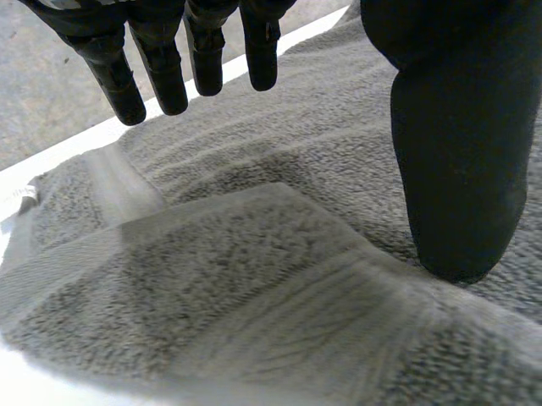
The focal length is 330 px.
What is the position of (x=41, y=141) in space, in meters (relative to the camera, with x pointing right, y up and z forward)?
(-0.364, 0.102, 0.521)

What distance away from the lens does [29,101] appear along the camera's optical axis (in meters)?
0.50

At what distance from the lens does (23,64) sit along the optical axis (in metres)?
0.48

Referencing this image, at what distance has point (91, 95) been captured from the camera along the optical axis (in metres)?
0.53

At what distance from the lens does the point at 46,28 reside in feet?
1.56

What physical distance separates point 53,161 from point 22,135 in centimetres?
10.9

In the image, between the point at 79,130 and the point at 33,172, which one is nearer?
the point at 33,172

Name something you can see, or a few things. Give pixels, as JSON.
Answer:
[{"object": "towel", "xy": [255, 254]}]

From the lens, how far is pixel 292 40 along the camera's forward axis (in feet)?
1.94

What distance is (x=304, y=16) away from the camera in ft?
2.16

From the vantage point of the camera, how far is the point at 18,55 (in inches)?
18.58

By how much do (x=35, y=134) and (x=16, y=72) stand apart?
0.09 metres

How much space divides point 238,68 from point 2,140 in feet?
1.24

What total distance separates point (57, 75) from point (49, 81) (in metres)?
0.01

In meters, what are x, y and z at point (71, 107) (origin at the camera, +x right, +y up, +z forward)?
(-0.319, 0.156, 0.525)

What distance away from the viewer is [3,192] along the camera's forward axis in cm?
41.1
